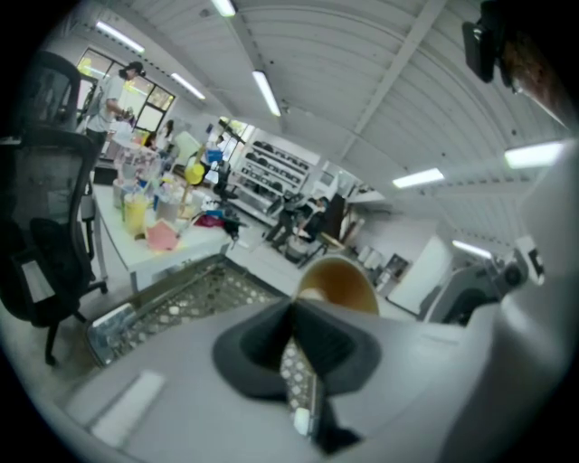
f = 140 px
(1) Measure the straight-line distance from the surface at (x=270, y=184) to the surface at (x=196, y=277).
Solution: 3.35 metres
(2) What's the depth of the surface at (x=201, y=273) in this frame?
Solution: 0.46 metres
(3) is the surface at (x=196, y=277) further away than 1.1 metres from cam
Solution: no
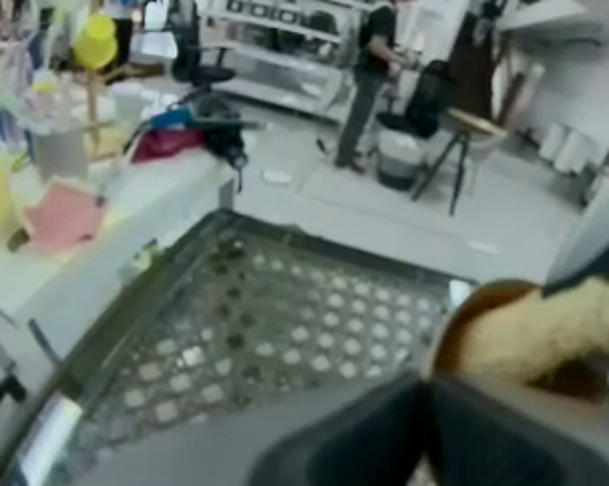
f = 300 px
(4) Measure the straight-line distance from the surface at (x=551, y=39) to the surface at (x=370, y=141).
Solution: 4.51 metres
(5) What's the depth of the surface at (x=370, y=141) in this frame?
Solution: 2.40 metres
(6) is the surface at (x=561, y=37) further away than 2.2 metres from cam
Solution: yes
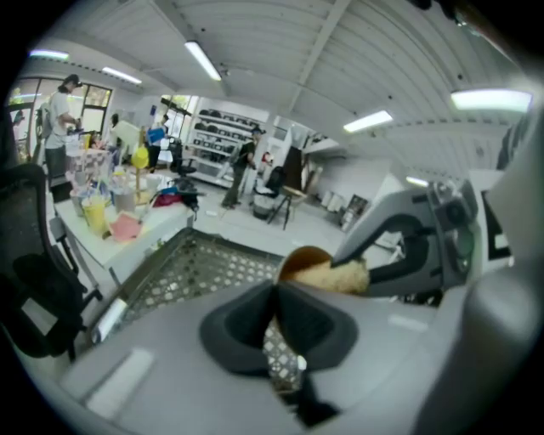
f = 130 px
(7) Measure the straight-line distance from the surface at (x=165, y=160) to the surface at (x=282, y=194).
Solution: 3.98 metres
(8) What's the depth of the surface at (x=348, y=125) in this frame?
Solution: 1.87 metres
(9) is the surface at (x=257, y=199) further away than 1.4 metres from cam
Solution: yes
